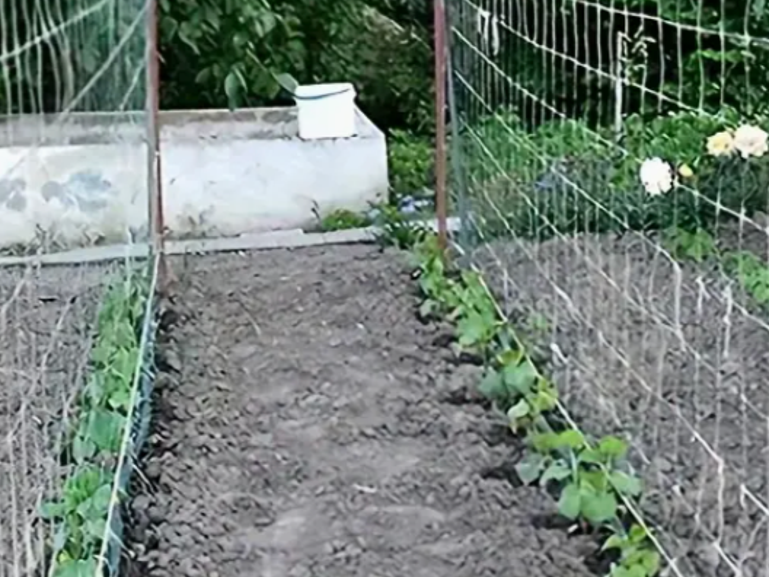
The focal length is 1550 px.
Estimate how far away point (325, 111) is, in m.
6.859
